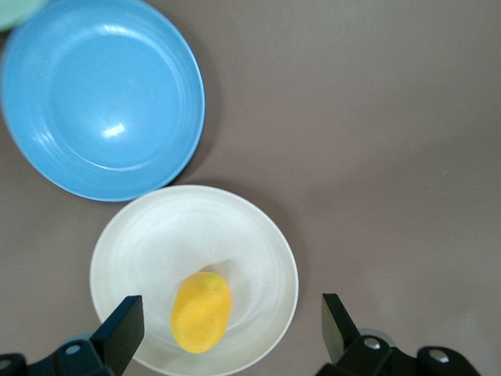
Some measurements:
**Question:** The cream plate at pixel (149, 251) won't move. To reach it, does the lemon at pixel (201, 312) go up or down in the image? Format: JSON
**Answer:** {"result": "up"}

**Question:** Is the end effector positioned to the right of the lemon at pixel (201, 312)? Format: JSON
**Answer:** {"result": true}

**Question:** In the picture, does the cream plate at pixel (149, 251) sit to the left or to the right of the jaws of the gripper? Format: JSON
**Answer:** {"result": "left"}

